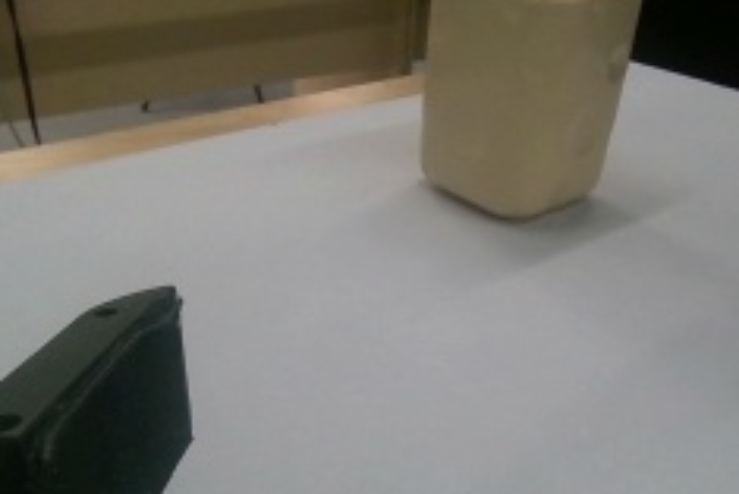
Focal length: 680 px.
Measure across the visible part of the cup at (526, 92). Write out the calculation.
Actual size ≈ 9.9 cm
Edge pixels: (425, 72), (617, 110)
Size in the image = √((617 − 425)² + (110 − 72)²) = 196 px
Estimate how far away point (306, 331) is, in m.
0.268
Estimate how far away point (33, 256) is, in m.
0.303
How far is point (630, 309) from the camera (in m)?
0.293
